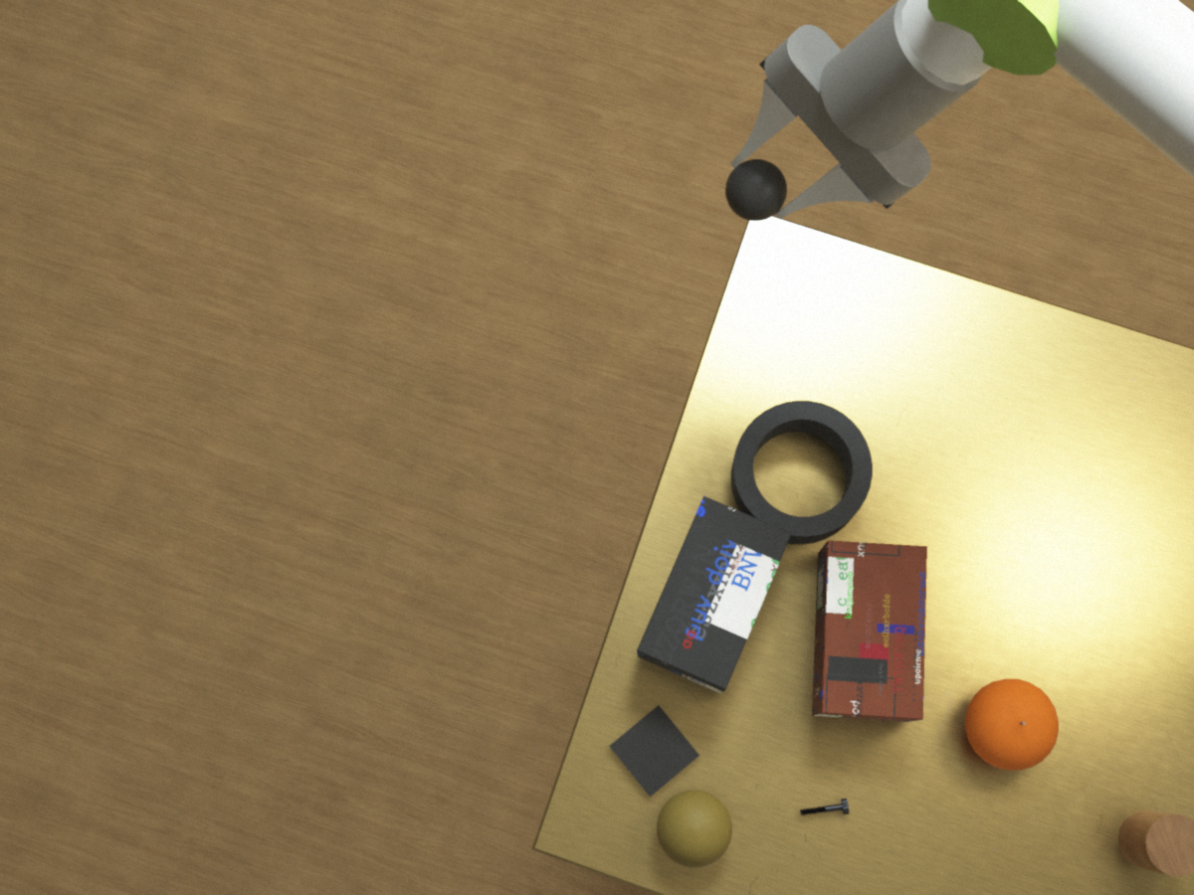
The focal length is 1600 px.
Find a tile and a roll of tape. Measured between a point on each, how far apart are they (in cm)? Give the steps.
Tile: at (654, 751), depth ~ 122.4 cm
Roll of tape: at (818, 426), depth ~ 124.1 cm
Difference in the image plane ~ 28.1 cm
Depth difference = 124.1 - 122.4 = 1.7 cm
Distance = sqrt(difference in the image plane**2 + depth difference**2) = sqrt(28.1**2 + 1.7**2) = 28.2 cm
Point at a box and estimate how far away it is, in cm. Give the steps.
Position in the image: (713, 595)
Opposite edges: (679, 674), (747, 514)
Size in pixels = sqrt((747 - 679)**2 + (674 - 514)**2) = 174 px
True size ~ 12.9 cm
Depth = focal length * true size / size in pixels = 1600 * 12.9 / 174 = 118.6 cm
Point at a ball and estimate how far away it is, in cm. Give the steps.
Position in the image: (756, 190)
Opposite edges: (756, 159), (756, 221)
Size in pixels = 221 - 159 = 62 px
True size ~ 3.9 cm
Depth = focal length * true size / size in pixels = 1600 * 3.9 / 62 = 100.6 cm
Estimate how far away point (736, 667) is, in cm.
124.2
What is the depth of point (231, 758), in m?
2.159
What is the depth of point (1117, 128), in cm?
228.2
